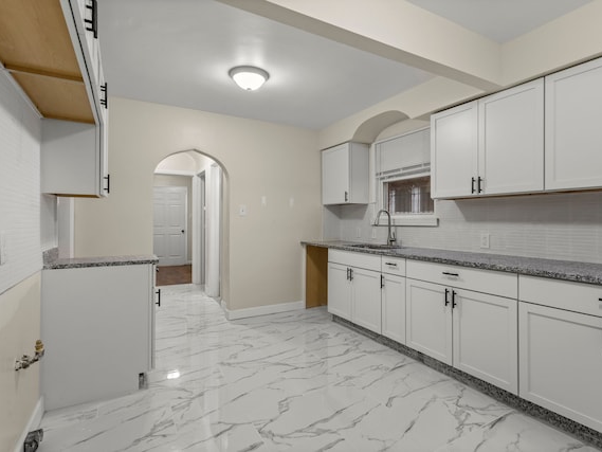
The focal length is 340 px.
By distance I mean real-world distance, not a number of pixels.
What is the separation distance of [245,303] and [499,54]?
343cm

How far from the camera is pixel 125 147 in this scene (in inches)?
137

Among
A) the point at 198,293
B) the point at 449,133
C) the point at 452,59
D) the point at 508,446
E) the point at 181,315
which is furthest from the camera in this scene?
the point at 198,293

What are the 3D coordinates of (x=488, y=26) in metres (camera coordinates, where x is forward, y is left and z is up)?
(2.20, -1.22, 1.29)

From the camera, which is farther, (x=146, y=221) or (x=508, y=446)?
(x=146, y=221)

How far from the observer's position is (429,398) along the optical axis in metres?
2.17

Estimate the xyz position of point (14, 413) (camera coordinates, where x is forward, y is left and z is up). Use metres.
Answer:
(1.58, 1.29, -0.84)

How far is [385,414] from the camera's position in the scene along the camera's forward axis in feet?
6.57

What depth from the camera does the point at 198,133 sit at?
12.7 ft

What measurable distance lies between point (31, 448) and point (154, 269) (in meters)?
1.12

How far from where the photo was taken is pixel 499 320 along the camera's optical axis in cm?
208

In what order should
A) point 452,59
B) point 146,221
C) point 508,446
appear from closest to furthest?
point 508,446 < point 452,59 < point 146,221

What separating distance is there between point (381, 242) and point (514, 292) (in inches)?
80.3

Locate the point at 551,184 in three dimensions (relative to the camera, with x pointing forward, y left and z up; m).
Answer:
(2.15, -1.61, 0.26)

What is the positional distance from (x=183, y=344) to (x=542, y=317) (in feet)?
9.32

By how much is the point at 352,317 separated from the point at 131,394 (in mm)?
2005

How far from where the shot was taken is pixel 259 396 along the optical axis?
2.24 m

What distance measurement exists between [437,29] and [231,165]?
262 centimetres

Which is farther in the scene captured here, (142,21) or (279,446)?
(142,21)

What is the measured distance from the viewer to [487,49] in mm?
2326

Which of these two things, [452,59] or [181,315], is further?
[181,315]

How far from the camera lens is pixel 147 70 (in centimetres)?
285

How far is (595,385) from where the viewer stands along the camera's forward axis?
165 cm
